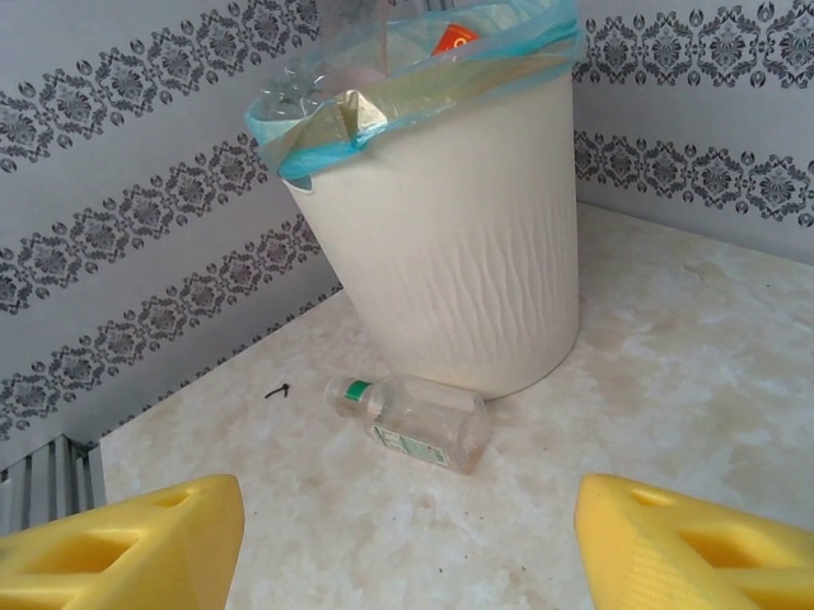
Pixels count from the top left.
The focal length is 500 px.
How much farther forward along the gripper's axis is the bottle at 434,422 than the fingertips?
27.0 cm
I need to line up with the bottle at 434,422. How far sideways?
right: 2.3 cm
